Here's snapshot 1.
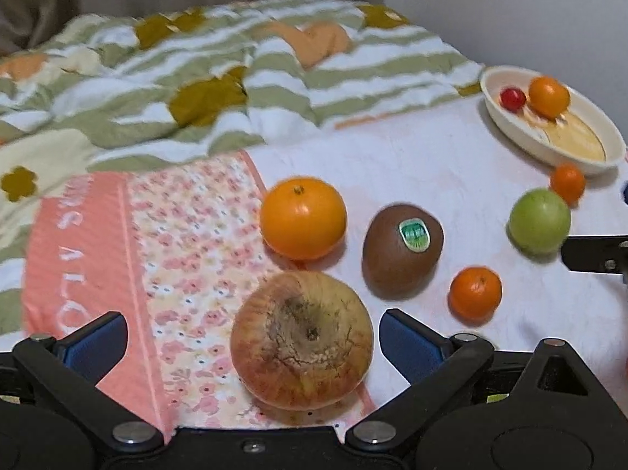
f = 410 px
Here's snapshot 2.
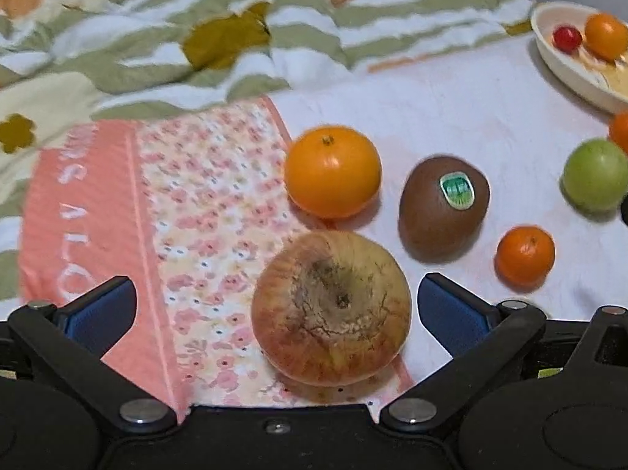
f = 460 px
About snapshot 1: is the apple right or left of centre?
Right.
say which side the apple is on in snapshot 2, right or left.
Right.
